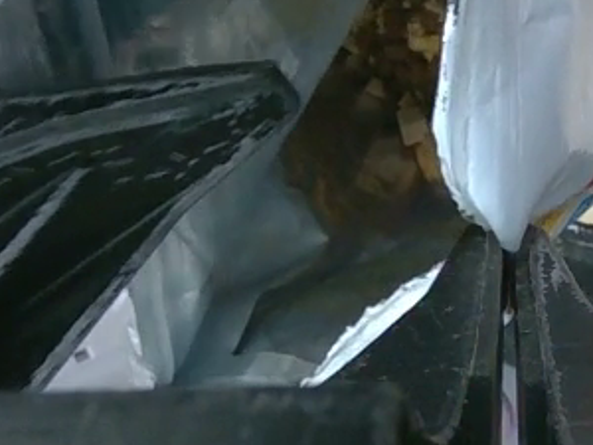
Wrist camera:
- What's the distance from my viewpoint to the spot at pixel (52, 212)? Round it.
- Somewhere near 6 inches.
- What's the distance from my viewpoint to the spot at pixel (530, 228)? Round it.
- Somewhere near 5 inches.
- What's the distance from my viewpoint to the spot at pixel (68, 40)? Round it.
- Somewhere near 6 inches.
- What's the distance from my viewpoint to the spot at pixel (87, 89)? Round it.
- Somewhere near 5 inches.
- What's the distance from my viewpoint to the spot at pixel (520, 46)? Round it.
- Somewhere near 4 inches.
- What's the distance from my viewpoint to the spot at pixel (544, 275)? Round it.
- Somewhere near 4 inches.
